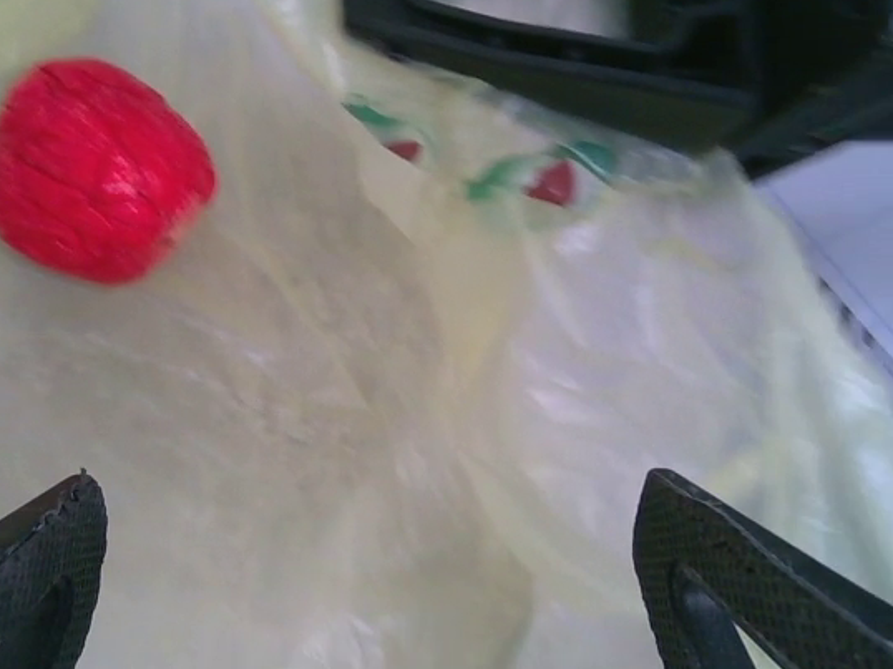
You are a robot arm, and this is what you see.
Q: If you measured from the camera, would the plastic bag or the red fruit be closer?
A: Pretty sure it's the red fruit.
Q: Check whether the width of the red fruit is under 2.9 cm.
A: no
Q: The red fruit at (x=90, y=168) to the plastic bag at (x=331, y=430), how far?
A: I get 12.4 cm.
